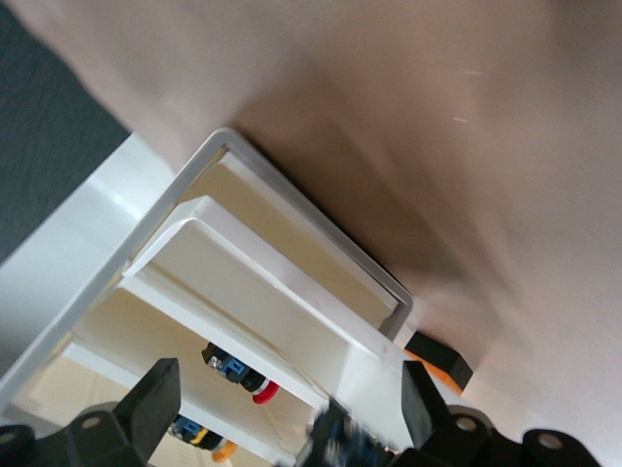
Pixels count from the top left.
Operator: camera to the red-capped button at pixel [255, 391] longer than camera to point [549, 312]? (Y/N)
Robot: Y.
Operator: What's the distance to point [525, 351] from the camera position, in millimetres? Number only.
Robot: 342
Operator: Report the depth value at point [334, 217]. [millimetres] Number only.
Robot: 378
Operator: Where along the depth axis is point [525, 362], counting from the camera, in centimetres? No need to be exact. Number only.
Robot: 37
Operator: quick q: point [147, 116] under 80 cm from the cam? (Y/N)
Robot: Y.
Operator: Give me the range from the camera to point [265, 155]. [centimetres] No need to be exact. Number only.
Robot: 36
